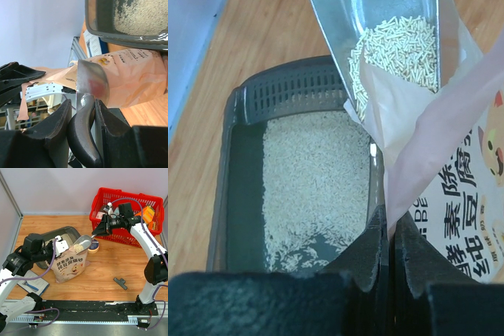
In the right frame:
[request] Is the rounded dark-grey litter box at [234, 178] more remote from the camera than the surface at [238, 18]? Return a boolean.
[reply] false
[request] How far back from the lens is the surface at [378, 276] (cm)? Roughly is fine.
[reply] 7 centimetres
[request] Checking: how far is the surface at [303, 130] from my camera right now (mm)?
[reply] 500 millimetres
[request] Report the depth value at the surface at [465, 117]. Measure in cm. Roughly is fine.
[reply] 13 centimetres
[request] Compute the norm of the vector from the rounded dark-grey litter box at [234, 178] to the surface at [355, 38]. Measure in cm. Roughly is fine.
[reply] 33 centimetres
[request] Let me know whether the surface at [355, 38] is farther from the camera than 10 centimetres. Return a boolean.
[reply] true
